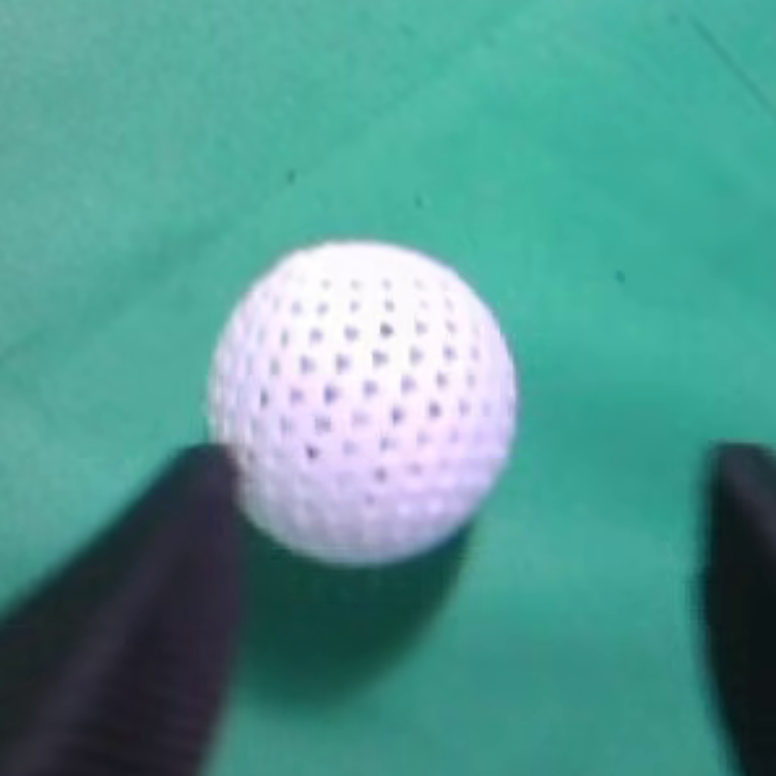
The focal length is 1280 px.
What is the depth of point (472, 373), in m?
0.160
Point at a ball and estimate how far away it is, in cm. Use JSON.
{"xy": [363, 402], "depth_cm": 15.4}
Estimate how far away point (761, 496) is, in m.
0.105
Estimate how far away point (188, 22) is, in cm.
19.9
